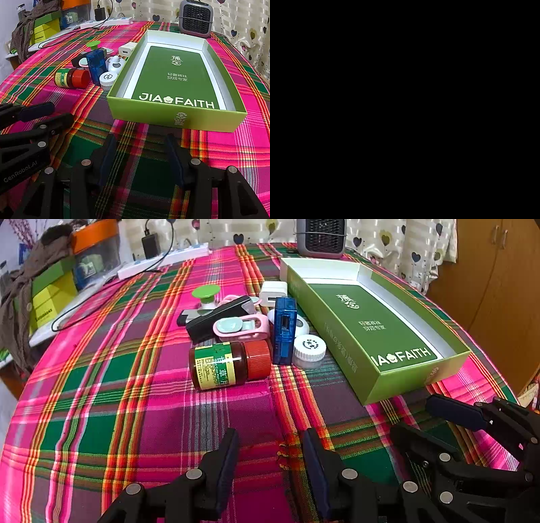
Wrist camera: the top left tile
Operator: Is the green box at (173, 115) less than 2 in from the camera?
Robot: no
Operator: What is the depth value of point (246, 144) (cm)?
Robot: I'd estimate 10.9 cm.
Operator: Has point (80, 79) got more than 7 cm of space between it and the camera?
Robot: yes
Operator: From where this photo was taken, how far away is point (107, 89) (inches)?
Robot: Roughly 7.1 in.
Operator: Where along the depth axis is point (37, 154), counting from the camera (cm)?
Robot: Looks like 6.7 cm.
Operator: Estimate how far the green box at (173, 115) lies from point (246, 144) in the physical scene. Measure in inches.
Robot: roughly 4.1 in
